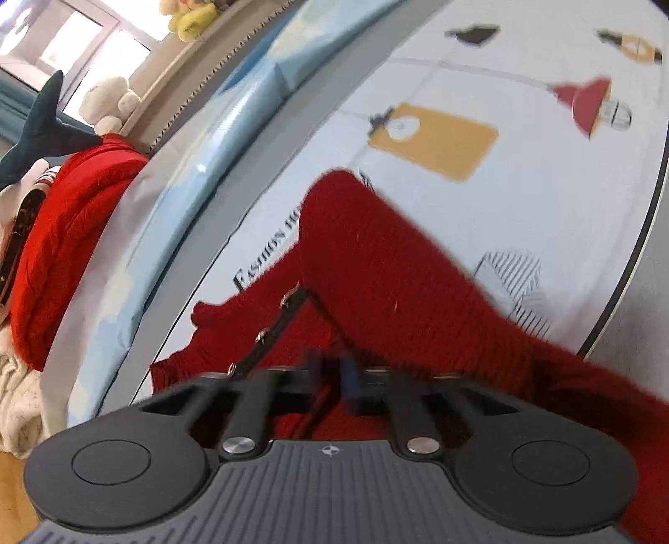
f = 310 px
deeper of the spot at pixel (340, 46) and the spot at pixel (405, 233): The spot at pixel (340, 46)
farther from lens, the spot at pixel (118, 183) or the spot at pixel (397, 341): The spot at pixel (118, 183)
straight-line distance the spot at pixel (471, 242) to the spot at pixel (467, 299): 7.2 centimeters
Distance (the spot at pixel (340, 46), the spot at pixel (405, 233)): 39.9 centimeters
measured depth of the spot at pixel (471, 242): 18.1 centimeters
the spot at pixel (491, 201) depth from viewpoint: 18.0 centimeters
